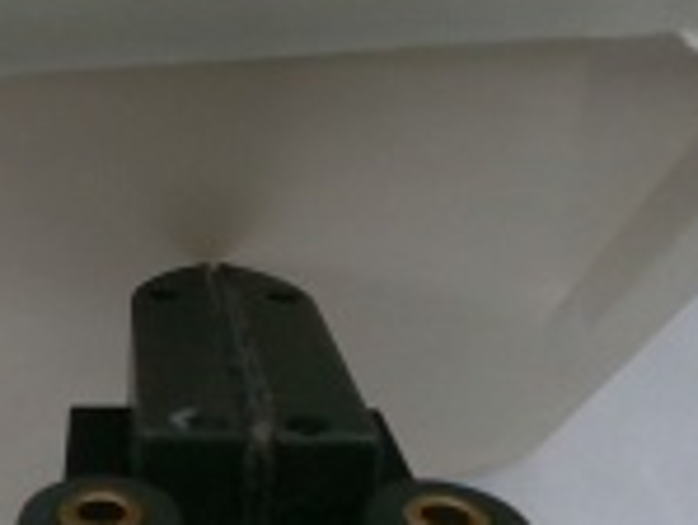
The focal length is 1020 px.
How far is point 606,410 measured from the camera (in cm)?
20.6

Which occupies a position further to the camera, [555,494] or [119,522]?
[555,494]

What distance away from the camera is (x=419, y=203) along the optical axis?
0.10 metres

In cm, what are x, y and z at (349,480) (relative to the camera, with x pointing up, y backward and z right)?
(-1.6, -7.7, 0.0)

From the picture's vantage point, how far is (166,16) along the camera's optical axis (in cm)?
6.3

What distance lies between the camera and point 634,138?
0.10 meters

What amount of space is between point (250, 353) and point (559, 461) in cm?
12.5

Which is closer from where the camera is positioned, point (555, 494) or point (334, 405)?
point (334, 405)

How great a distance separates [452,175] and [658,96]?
17 millimetres

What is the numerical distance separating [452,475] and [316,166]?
11.7 centimetres

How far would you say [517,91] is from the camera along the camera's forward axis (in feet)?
0.28

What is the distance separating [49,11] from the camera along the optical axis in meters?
0.06

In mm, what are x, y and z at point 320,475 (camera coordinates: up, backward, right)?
(-16, -76, -2)

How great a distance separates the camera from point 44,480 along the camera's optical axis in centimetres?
15.4

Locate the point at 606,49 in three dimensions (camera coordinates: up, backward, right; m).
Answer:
(0.016, -0.085, 0.019)

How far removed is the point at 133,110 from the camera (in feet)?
0.25

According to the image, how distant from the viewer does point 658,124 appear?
3.78 inches

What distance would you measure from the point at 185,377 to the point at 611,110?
0.138ft

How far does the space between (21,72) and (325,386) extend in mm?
34
